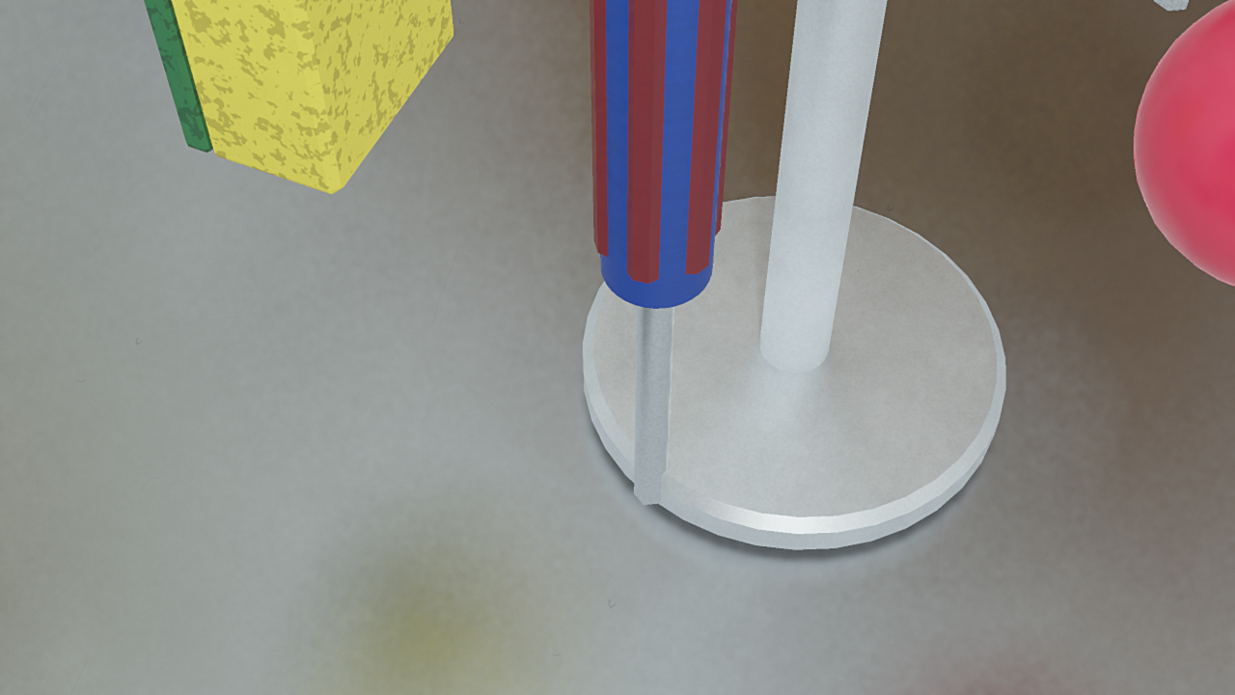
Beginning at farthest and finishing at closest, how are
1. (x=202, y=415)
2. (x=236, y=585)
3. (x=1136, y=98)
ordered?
(x=1136, y=98) > (x=202, y=415) > (x=236, y=585)

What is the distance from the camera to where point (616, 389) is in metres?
0.44

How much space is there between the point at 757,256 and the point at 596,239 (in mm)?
229

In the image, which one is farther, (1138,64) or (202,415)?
(1138,64)

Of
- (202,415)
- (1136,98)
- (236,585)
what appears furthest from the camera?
(1136,98)

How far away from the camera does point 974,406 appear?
43.7 cm

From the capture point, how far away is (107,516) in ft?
1.42

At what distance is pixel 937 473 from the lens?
0.42 m

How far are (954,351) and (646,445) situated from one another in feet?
0.60

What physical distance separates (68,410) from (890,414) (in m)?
0.23

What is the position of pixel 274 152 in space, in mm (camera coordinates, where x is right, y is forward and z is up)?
(-71, 337, 40)

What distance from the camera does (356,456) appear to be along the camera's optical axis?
1.457 ft

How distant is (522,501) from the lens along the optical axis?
1.428 feet

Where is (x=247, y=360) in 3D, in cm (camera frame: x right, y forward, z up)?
(-10.5, 46.4, -0.4)

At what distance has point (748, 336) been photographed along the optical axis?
45.1 cm

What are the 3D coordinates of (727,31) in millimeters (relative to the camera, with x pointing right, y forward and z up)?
(14, 213, 41)

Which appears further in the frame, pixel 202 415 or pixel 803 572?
pixel 202 415

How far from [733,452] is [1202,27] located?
17.7cm

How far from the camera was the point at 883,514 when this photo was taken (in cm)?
41.8

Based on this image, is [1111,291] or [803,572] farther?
[1111,291]

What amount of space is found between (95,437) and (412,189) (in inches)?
4.80

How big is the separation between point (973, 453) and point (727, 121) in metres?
0.22

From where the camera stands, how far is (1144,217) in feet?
1.63
